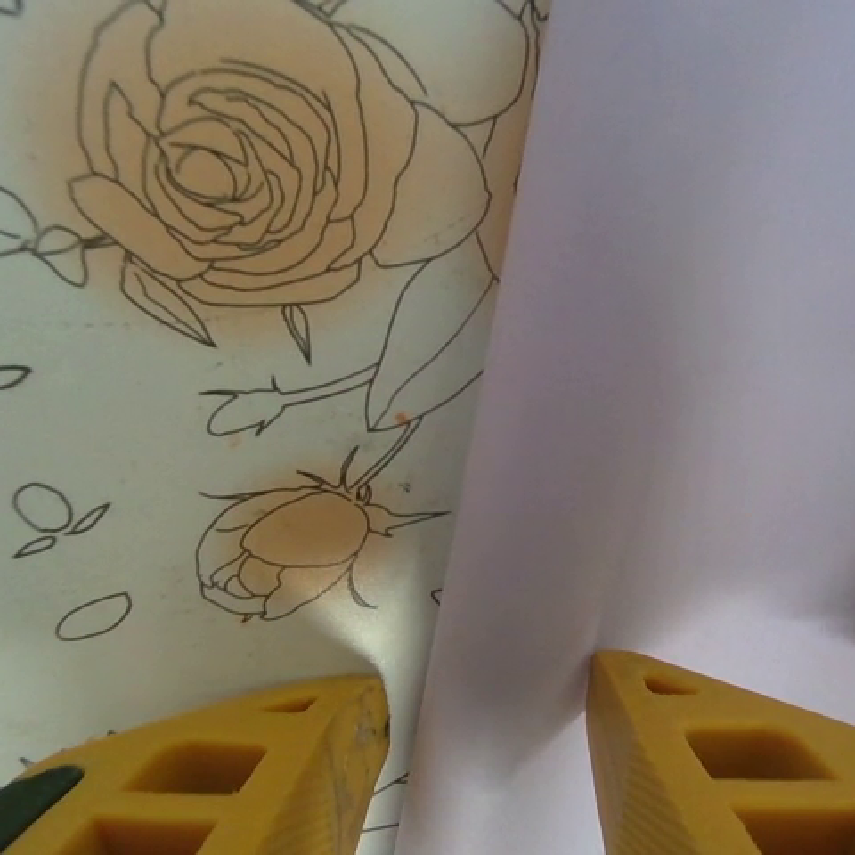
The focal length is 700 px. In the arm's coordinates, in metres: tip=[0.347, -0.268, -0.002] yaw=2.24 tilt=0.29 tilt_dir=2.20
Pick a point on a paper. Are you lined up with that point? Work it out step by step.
Paper: at (761, 392)
Going straight down, the gripper lands at: (473, 689)
Error right in the picture ~ 0.038 m
Error up in the picture ~ 0.037 m
Picture right, in the arm's axes = (cos(yaw), sin(yaw)) = (cos(2.24), sin(2.24)) = (-0.620, 0.784)
Picture up, in the arm's axes = (-sin(yaw), cos(yaw)) = (-0.784, -0.620)
Move = error right * picture right + error up * picture up = 0.038 * (-0.620, 0.784) + 0.037 * (-0.784, -0.620) = (-0.053, 0.007) m
Target = tip + move = (0.347, -0.268) + (-0.053, 0.007) = (0.294, -0.261) m
Distance to move = sqrt((-0.053)**2 + 0.007**2) = 0.053 m
Lined up (within 0.02 m)? 0.053 >= 0.02, so no
